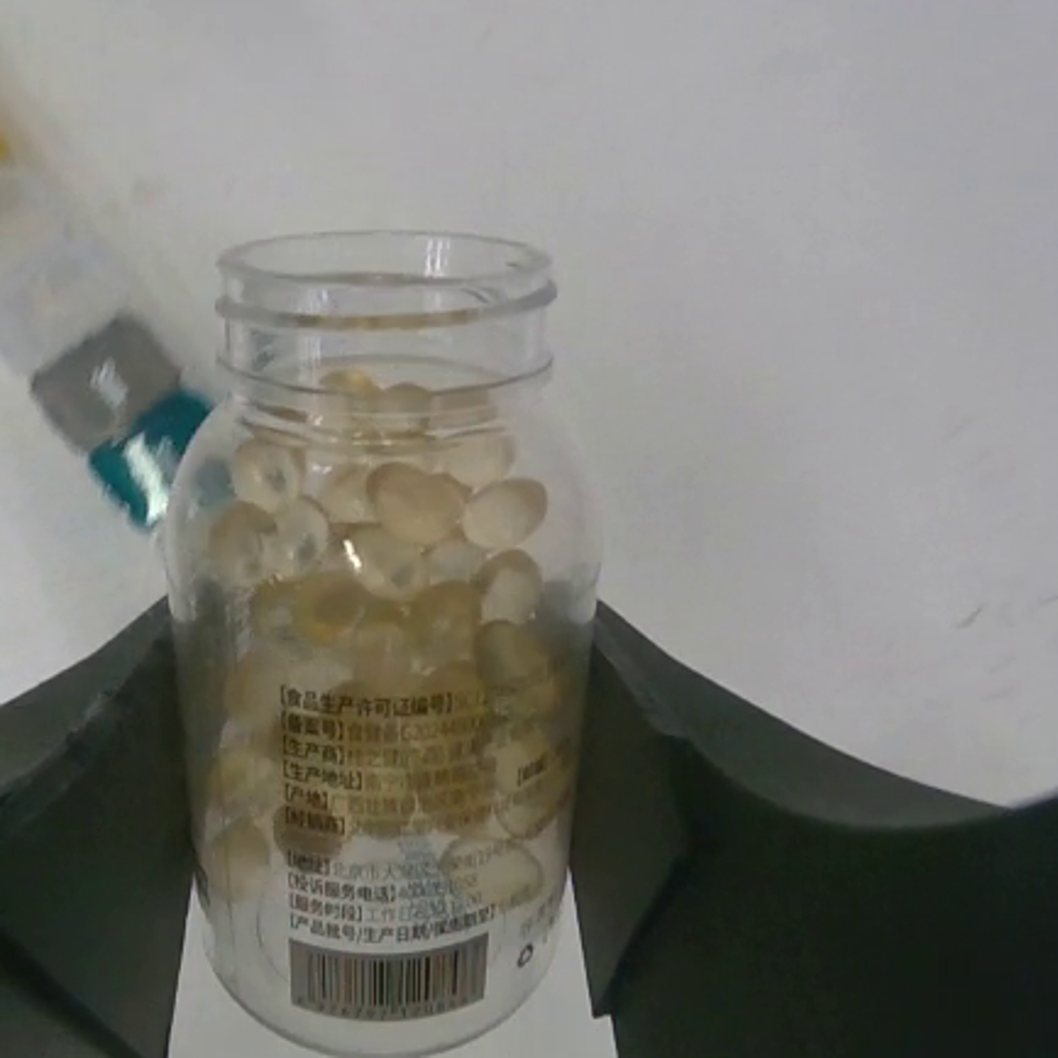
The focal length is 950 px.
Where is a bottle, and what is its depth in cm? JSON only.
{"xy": [382, 531], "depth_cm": 9.3}
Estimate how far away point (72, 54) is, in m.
0.312
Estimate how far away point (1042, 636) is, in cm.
35.0
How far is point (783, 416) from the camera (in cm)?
34.1
